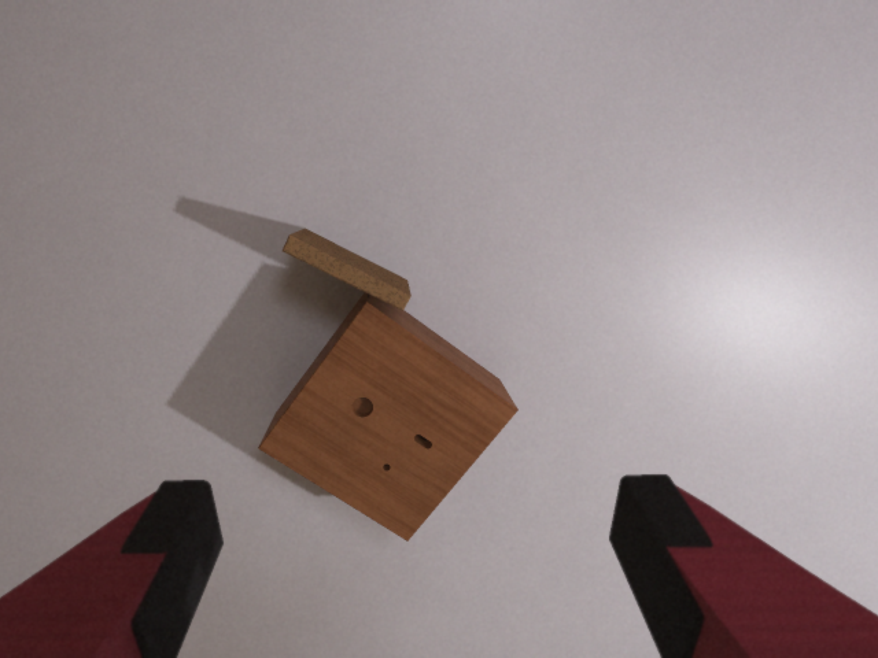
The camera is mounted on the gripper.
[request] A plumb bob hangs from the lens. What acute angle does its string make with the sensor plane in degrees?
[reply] 75
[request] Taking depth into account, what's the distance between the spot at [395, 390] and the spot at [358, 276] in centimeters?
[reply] 6
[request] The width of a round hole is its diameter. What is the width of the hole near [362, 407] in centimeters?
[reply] 1
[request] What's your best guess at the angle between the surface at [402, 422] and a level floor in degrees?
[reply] 0
